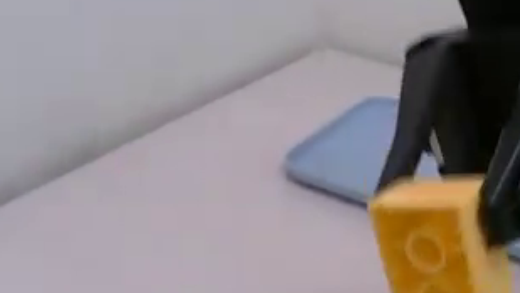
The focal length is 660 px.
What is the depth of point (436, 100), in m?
0.228
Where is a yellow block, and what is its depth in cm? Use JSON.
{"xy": [441, 265], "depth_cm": 17.9}
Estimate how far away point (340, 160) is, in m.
0.668
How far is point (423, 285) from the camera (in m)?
0.184
